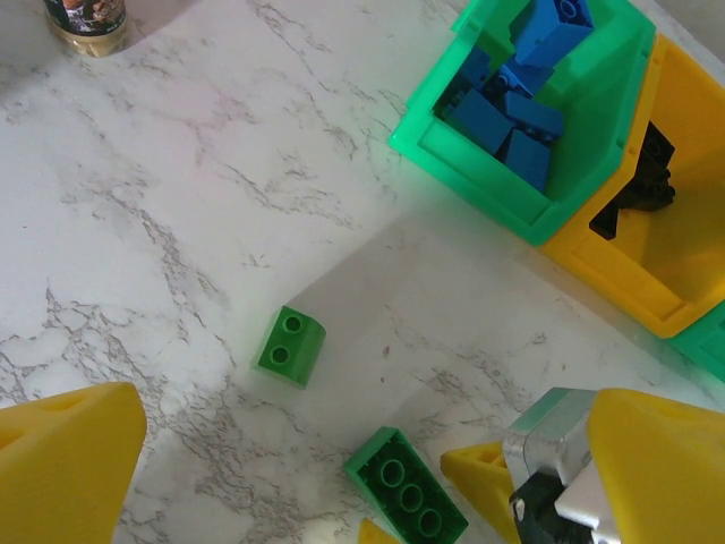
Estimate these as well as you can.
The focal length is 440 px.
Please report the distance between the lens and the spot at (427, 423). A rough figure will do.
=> 26 centimeters.
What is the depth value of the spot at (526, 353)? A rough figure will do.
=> 30 centimeters.
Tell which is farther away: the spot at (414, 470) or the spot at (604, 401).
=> The spot at (414, 470).
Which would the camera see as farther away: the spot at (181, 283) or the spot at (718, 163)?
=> The spot at (718, 163).
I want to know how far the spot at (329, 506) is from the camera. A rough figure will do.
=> 23 centimeters.
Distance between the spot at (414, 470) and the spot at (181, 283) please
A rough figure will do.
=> 15 centimeters.
